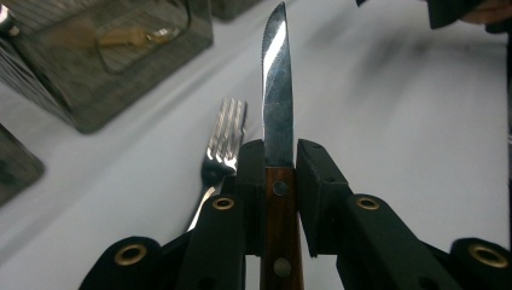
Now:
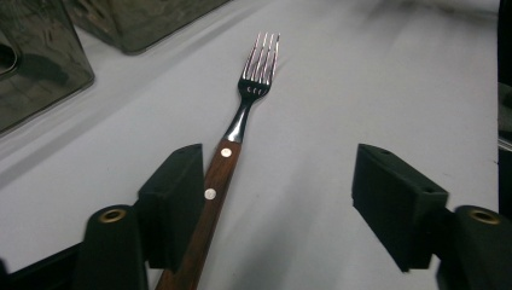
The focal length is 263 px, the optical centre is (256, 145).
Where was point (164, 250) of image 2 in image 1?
on the gripper
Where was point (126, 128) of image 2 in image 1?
[72, 234]
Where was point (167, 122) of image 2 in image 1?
[118, 223]
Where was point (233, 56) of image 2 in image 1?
[200, 124]
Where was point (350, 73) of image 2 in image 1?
[332, 135]
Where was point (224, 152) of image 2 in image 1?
hidden
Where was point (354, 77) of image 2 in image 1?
[336, 141]
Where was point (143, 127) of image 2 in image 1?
[91, 231]
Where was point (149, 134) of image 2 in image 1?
[96, 241]
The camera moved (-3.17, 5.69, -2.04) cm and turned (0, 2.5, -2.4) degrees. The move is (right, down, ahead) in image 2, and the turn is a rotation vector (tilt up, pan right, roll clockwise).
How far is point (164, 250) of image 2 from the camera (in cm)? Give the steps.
Match in image 1: it moves with the camera, so can't triangulate
Depth ≈ 6.8 cm
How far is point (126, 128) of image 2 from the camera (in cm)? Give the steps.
Match in image 1: (72, 234)
Lens distortion: small
Corrected for the turn = (72, 234) rotated by (0, -2.5, 2.4) degrees = (51, 229)
Disparity in y = 229 − 128 = 101 px
Pixels from centre = 229 − 145 = 84 px
Depth = (focal length × move down − pixels from centre × move ahead) ÷ disparity = (263 × 5.69 − 84 × (-2.04)) ÷ 101 = (1496.47 − (-171.36)) ÷ 101 = 1667.83 ÷ 101 = 16.5 cm
